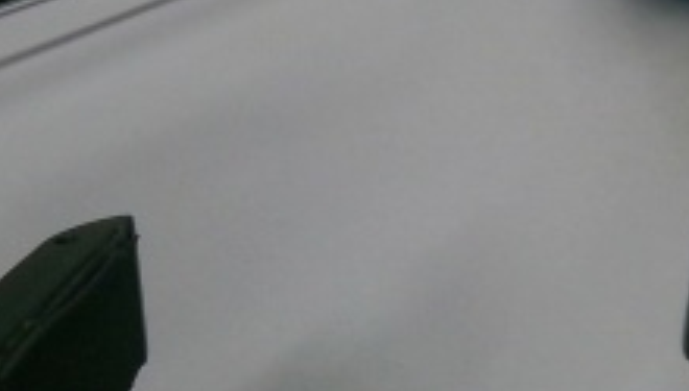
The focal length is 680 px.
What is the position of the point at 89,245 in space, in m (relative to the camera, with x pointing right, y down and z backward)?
(-0.030, 0.006, -0.080)

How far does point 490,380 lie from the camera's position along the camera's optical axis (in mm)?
145

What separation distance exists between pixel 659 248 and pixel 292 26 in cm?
12.2

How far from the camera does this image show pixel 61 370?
0.07 meters

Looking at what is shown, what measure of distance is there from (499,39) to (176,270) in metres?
0.12

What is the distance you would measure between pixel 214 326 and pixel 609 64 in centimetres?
14.5

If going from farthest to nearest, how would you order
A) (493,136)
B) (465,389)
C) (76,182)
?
1. (493,136)
2. (76,182)
3. (465,389)

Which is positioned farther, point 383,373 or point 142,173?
point 142,173

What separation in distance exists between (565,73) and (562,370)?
9.7cm

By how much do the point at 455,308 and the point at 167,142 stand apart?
0.09 meters

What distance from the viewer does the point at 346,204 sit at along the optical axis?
6.71 inches

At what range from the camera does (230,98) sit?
18.9 centimetres

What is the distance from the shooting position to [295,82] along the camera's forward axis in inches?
7.66

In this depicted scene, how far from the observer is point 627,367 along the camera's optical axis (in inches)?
5.90

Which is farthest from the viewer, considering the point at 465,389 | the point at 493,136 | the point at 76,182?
the point at 493,136

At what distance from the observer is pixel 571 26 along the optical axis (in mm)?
221

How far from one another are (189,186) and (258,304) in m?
0.04

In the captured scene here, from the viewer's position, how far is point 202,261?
15.7 cm

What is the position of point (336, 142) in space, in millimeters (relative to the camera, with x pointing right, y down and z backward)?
(-2, -14, -182)

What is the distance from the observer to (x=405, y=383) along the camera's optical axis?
143 millimetres

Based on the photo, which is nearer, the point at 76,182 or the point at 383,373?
the point at 383,373

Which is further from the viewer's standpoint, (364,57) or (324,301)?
(364,57)

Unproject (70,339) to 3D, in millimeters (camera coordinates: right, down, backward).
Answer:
(-28, 15, -69)
